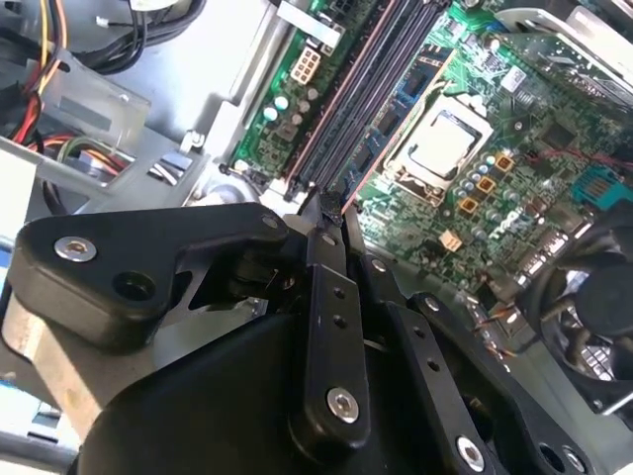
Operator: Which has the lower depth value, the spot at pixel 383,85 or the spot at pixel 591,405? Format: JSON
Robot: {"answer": "spot at pixel 591,405"}
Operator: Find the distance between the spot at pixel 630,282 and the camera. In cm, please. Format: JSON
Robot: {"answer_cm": 21.0}
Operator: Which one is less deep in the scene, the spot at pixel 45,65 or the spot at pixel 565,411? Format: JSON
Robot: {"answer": "spot at pixel 45,65"}
